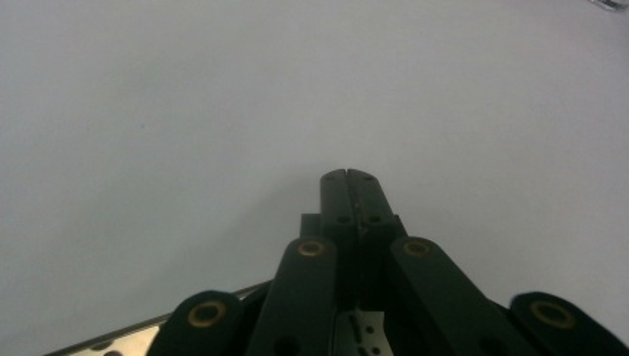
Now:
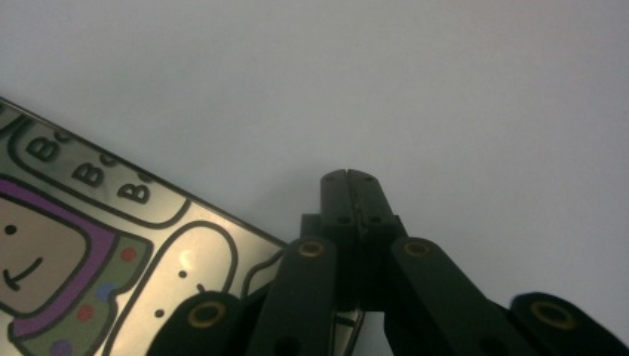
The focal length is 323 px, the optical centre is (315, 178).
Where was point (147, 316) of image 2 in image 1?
out of view
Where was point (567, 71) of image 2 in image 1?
out of view
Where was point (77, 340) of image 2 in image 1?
out of view
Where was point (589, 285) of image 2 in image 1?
out of view
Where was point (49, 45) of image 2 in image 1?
out of view
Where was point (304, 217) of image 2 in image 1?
on the gripper
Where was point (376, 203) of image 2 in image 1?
on the gripper
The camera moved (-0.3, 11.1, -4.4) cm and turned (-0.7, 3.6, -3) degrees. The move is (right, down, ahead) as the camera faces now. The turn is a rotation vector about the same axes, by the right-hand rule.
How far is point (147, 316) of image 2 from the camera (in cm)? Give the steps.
Same point in image 1: out of view, so can't triangulate
Depth ≈ 7.8 cm
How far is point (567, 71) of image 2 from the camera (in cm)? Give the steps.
Same point in image 1: out of view, so can't triangulate
Depth ≈ 16.3 cm
